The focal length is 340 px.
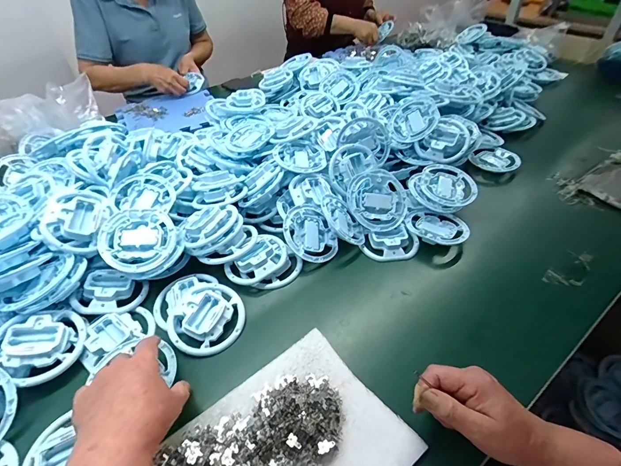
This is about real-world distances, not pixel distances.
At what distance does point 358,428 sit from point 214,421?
16.3 cm

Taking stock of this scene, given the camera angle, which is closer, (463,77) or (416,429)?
(416,429)

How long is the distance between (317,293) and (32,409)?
395 millimetres

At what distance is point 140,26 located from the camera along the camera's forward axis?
1148 mm

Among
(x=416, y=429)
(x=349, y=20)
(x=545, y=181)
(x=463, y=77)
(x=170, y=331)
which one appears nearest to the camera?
(x=416, y=429)

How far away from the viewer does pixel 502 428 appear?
313 mm

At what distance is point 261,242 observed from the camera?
22.37 inches

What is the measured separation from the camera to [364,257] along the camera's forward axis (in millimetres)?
581

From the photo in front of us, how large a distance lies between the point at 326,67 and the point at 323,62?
1.13 inches

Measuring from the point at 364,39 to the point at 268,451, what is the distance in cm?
143.6

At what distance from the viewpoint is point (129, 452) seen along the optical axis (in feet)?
0.857

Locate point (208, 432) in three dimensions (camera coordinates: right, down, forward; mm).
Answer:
(-113, 221, 370)

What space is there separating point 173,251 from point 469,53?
120.1 cm

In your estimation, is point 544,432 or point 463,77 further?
point 463,77

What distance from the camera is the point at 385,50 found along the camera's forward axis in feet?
3.043

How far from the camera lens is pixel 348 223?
612 millimetres

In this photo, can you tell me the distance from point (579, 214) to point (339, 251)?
0.463m

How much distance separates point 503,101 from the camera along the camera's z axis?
0.866 m

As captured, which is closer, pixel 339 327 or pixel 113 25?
pixel 339 327

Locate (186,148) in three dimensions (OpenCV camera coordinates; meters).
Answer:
(-0.269, -0.184, 0.726)

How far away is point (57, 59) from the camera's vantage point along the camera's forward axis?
5.490 feet

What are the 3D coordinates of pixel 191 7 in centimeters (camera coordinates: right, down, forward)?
(-44.1, -83.8, 124.6)

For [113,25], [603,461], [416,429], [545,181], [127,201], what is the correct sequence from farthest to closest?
1. [113,25]
2. [545,181]
3. [127,201]
4. [416,429]
5. [603,461]
